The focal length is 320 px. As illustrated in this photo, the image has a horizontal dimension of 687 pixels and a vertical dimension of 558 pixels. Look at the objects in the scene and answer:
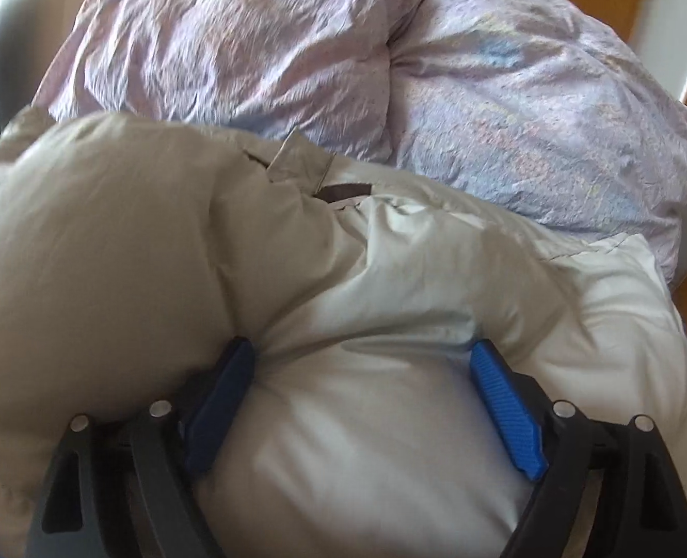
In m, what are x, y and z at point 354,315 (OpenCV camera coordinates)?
(0.004, 0.013, 0.111)

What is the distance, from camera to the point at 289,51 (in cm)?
26.4

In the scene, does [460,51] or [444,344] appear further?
[460,51]

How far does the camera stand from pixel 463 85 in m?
0.295

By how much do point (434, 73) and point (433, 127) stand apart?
0.078m

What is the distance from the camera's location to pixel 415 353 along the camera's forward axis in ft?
0.369

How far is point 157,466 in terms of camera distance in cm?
5.3

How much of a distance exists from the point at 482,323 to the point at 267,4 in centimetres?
36.9

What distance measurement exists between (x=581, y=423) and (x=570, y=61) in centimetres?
39.0

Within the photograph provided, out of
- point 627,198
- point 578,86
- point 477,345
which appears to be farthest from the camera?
point 627,198

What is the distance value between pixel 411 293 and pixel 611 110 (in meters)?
0.385

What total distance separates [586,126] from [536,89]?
7.4 centimetres

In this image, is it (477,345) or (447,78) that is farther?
(447,78)

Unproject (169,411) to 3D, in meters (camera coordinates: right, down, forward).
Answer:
(-0.047, 0.036, 0.070)

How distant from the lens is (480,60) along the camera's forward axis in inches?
11.00

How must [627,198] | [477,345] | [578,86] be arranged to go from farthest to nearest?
1. [627,198]
2. [578,86]
3. [477,345]

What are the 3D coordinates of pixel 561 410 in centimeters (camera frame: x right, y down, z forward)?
(5.9, 3.7, 6.6)

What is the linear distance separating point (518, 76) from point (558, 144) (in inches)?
3.77

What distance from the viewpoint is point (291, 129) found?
0.299 metres

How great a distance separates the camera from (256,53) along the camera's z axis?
262 mm

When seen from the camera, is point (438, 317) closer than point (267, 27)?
Yes

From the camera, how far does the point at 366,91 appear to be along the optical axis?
287 mm

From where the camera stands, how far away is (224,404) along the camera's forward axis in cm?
8.5
